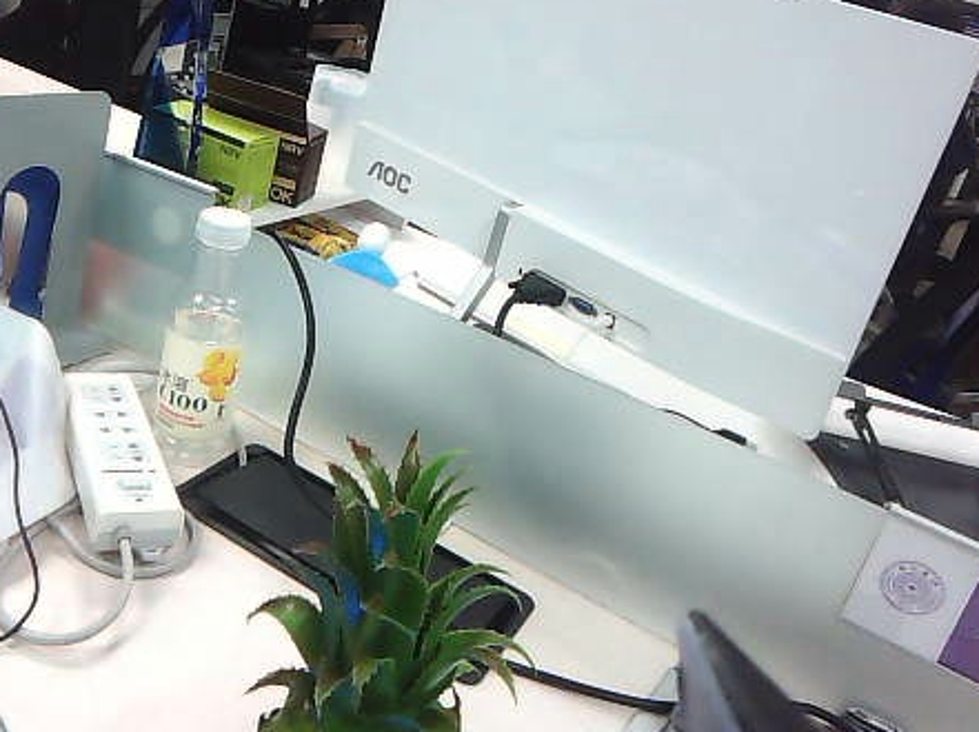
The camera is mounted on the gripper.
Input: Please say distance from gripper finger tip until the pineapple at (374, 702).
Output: 277 mm
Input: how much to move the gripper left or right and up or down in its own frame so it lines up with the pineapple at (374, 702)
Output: 4 mm to the right, then 234 mm down
